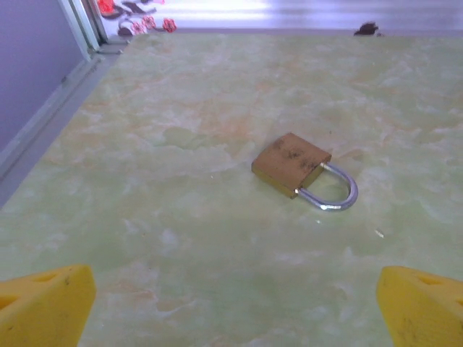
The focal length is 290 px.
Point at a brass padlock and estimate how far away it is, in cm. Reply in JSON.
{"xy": [291, 163], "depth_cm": 20.6}
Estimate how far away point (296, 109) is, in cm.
27.2
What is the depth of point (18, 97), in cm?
32.9
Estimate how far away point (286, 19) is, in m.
0.396
